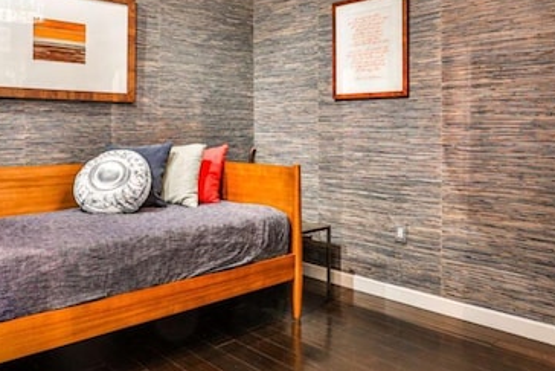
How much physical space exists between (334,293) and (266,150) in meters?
1.20

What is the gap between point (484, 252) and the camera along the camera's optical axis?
2740 mm

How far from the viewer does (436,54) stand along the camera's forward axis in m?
2.81

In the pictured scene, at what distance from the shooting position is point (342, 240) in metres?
3.35

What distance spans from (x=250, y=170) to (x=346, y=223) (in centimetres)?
77

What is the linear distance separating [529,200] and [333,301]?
1226 mm

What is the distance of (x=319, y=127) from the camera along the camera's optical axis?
340 cm

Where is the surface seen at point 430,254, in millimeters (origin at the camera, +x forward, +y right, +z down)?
(2943, 867, 380)

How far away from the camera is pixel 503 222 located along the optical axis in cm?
266

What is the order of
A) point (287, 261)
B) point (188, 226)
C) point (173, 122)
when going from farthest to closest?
point (173, 122) → point (287, 261) → point (188, 226)

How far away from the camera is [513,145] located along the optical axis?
258cm

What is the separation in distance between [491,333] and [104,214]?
81.8 inches

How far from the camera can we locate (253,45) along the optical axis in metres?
3.78

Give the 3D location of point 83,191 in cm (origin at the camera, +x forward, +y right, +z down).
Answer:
(260, -106, 3)

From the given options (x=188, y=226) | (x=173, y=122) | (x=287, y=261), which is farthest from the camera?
(x=173, y=122)

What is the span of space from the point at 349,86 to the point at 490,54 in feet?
2.86

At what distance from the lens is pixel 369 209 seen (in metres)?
3.18

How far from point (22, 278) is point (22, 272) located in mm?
22

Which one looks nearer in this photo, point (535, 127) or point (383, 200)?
point (535, 127)

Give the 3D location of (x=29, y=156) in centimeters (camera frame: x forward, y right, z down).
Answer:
(266, -141, -16)

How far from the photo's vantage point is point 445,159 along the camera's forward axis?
283 cm

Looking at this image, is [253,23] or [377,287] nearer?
[377,287]

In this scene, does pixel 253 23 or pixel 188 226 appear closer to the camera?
pixel 188 226
